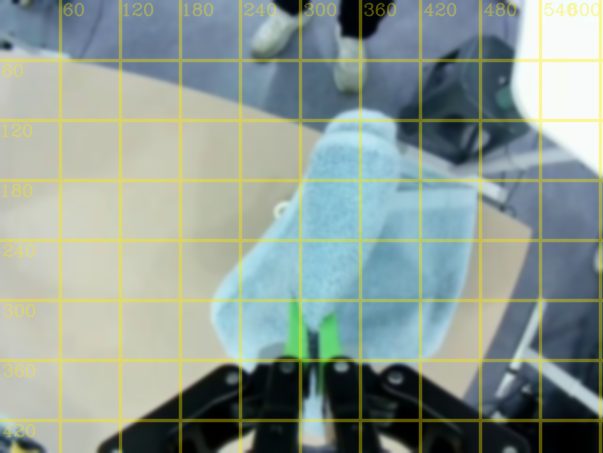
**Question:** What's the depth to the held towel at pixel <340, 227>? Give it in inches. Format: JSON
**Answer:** {"value_in": 5.4}

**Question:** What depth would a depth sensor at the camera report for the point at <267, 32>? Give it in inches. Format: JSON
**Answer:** {"value_in": 42.8}

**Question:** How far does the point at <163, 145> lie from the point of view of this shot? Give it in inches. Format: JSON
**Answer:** {"value_in": 13.4}

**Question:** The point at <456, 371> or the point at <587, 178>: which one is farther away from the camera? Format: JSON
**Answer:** {"value": "point at <587, 178>"}

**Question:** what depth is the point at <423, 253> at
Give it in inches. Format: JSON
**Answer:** {"value_in": 12.9}

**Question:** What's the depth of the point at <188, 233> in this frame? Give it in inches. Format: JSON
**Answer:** {"value_in": 13.7}

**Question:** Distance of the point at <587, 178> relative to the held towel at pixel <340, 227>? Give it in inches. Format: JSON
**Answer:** {"value_in": 69.9}

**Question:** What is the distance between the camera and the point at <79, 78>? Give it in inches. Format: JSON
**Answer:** {"value_in": 13.0}

